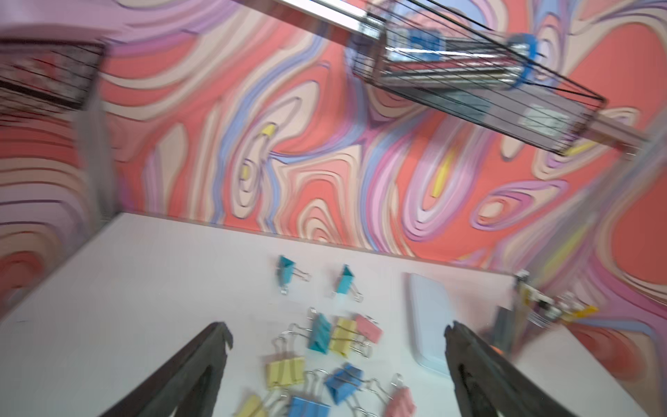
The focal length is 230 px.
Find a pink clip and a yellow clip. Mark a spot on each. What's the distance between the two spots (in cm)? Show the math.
Pink clip: at (367, 325), depth: about 42.3 cm
Yellow clip: at (344, 335), depth: about 39.3 cm
Gap across the image: about 4.3 cm
Depth gap = 42.3 - 39.3 = 3.0 cm
Distance = sqrt(gap across the image^2 + depth gap^2) = sqrt(4.3^2 + 3.0^2) = 5.2 cm
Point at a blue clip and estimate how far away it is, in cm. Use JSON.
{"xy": [344, 383], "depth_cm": 33.6}
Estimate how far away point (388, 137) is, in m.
0.537
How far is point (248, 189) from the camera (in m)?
0.552
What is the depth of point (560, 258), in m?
0.718
